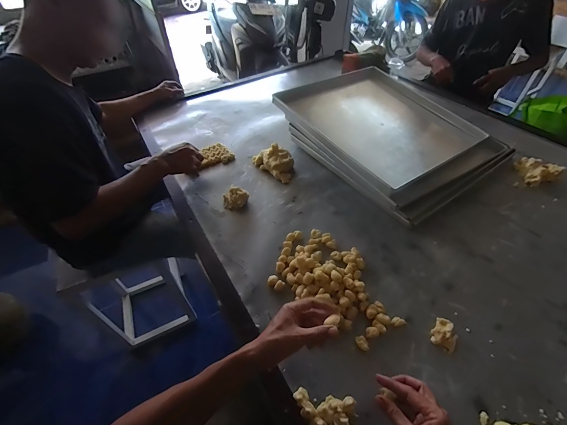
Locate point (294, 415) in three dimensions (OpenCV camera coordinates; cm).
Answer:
(1.9, 34.4, 47.1)

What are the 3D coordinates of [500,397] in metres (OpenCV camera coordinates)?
(0.344, 0.293, 0.442)

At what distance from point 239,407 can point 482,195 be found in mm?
762

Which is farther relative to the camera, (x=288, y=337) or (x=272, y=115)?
(x=272, y=115)

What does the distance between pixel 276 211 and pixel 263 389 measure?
1.307ft

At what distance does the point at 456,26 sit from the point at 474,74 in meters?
0.241

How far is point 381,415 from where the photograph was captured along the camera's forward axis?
423mm

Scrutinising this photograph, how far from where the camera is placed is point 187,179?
0.842 meters

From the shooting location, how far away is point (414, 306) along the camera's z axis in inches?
21.78

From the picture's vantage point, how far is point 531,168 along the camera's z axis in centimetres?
79.8

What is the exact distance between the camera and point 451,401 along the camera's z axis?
1.441 ft

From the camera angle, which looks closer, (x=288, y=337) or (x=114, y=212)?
(x=288, y=337)

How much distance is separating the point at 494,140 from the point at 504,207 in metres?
0.259

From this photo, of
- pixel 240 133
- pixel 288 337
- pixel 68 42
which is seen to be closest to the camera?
pixel 288 337

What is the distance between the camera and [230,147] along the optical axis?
3.138 feet

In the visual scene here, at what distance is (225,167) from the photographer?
34.64 inches

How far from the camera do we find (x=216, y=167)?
880 millimetres

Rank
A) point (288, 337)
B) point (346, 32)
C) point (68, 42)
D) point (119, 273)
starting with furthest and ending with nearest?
point (346, 32) → point (119, 273) → point (68, 42) → point (288, 337)

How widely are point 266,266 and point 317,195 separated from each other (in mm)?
272

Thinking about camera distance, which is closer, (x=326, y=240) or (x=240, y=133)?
(x=326, y=240)

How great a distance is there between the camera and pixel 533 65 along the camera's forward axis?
1238 millimetres

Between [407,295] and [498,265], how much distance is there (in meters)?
0.226

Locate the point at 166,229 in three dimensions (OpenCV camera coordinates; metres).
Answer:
(-0.351, 0.052, 0.839)
